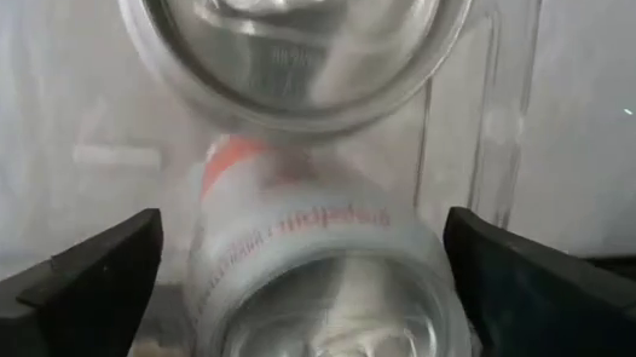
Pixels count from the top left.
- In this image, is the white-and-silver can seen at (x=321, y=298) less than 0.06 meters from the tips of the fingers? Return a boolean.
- true
